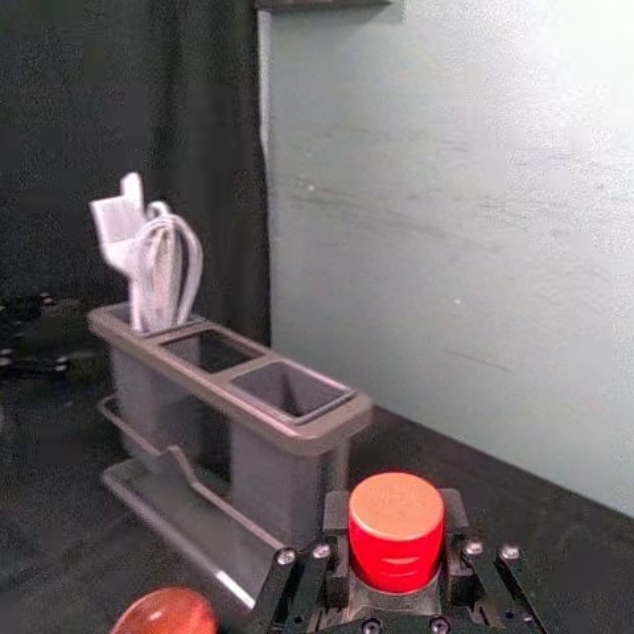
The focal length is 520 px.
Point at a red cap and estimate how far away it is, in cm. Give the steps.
Location: (396, 530)
Edges: (396, 472), (396, 593)
Apparent size = 593 − 472 = 121 px
Actual size ≈ 3.0 cm
Distance = focal length × actual size / apparent size = 520 × 3.0 / 121 = 12.9 cm
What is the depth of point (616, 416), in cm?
75.8
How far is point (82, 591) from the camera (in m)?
0.35
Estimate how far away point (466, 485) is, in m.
0.49
